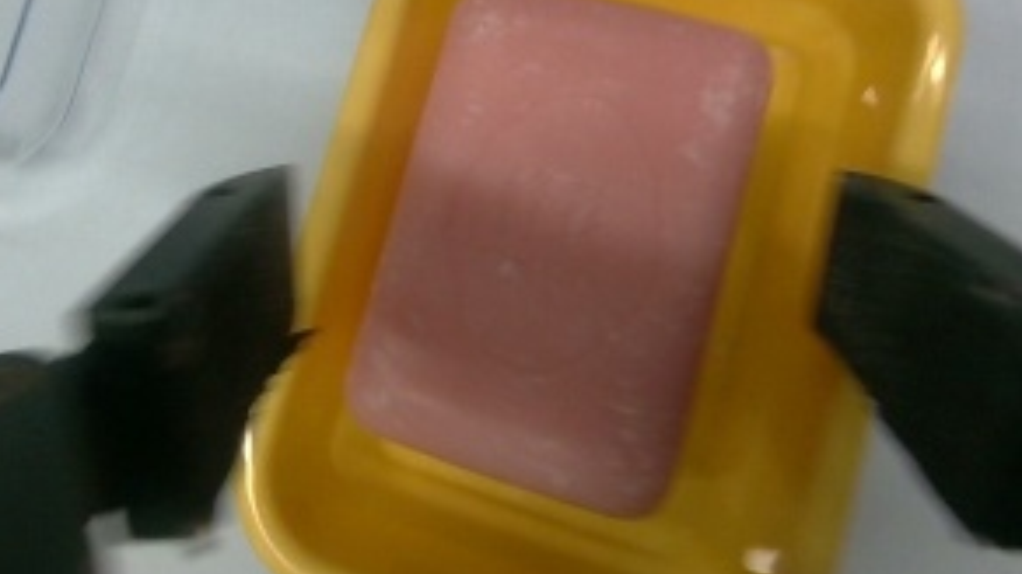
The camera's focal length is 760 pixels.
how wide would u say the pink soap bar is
5.0 cm
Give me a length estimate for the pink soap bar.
7.6 cm
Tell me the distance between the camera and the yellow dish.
13.3 cm
